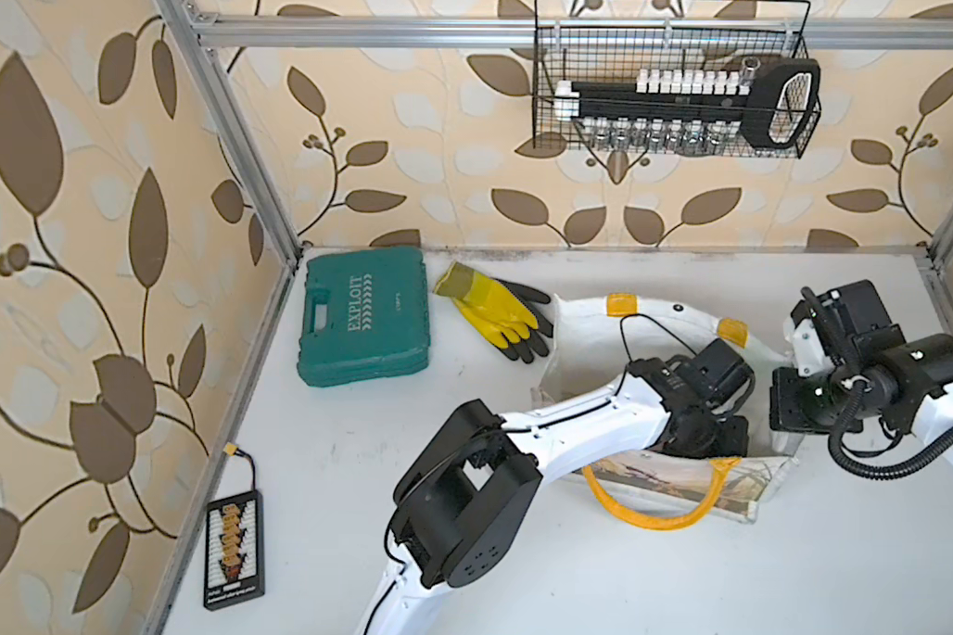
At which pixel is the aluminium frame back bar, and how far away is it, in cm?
(218, 34), 93.7 cm
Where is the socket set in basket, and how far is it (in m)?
(772, 100), 0.850 m
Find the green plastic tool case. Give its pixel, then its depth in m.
(363, 313), 1.075 m
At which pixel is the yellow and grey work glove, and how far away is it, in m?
(509, 313), 1.109 m
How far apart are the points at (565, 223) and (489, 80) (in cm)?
30.4
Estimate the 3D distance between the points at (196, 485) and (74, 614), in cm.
26.1
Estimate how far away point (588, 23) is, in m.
0.925
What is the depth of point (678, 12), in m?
0.927
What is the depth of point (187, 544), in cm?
93.8
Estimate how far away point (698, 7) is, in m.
0.921
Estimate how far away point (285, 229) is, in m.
1.215
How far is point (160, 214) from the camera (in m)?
0.917
